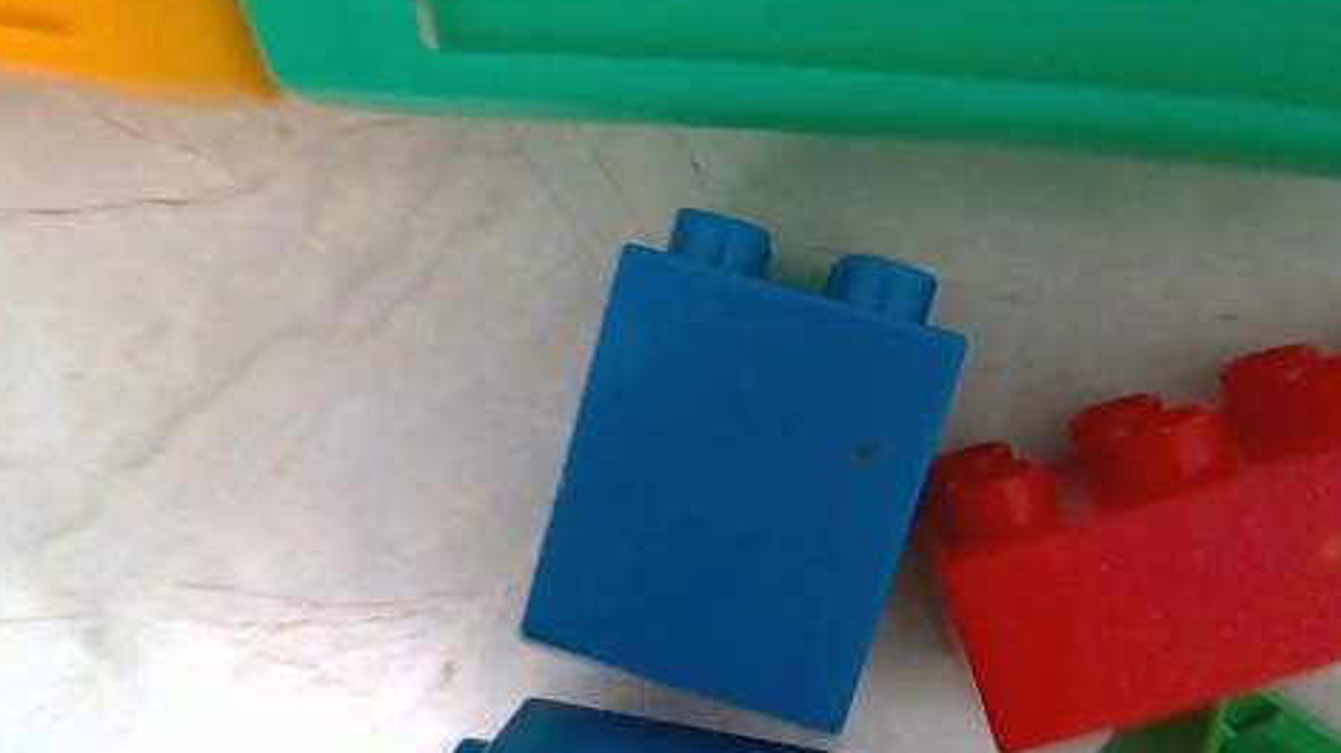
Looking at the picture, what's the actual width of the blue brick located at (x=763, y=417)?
about 3.1 cm
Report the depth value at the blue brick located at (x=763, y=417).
about 10.0 cm
